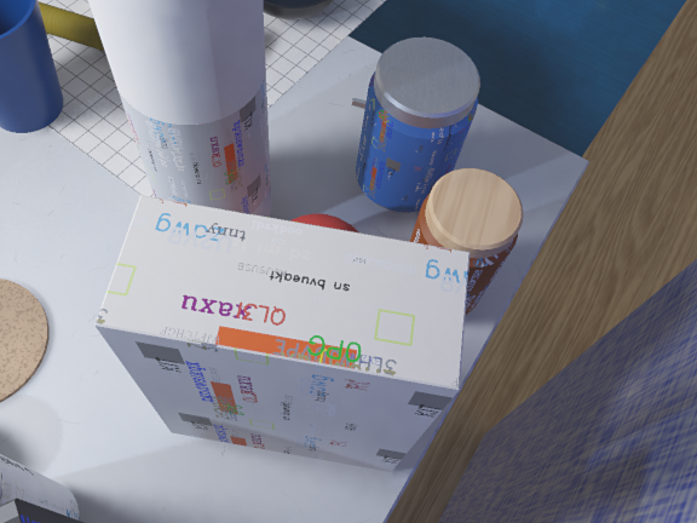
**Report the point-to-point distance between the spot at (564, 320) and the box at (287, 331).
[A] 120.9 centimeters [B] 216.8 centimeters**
[A] 120.9 centimeters

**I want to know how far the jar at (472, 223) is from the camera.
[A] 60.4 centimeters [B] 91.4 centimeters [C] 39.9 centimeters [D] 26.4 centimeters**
[C] 39.9 centimeters

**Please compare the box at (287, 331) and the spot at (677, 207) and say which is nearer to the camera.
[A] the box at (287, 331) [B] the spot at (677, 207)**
[A] the box at (287, 331)

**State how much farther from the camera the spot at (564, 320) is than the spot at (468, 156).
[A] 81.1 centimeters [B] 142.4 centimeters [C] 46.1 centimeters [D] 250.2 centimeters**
[A] 81.1 centimeters

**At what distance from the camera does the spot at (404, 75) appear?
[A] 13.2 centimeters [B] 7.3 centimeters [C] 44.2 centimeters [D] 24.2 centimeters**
[C] 44.2 centimeters

